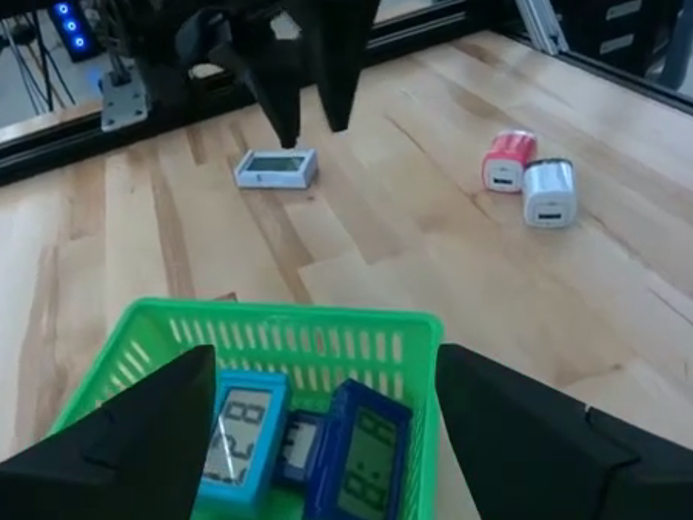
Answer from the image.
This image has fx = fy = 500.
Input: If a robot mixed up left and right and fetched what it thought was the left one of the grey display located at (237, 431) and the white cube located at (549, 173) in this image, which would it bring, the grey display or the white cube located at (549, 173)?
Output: the white cube
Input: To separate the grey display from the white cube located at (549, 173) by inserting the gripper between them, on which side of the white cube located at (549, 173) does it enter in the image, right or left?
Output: left
